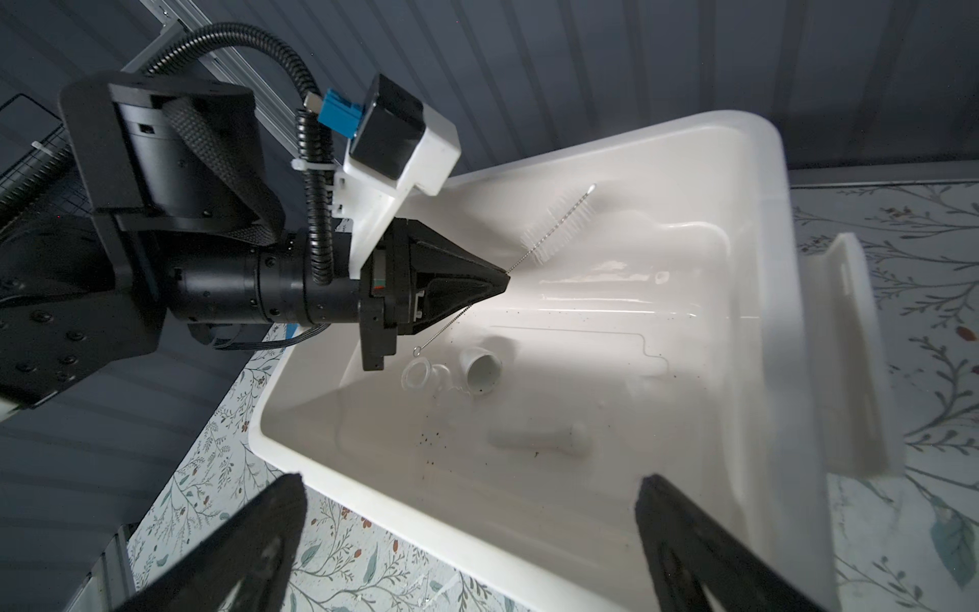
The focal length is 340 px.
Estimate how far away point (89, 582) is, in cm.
56.3
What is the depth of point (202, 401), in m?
0.671
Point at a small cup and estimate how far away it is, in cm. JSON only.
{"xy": [481, 364], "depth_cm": 35.5}
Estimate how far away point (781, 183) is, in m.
0.152
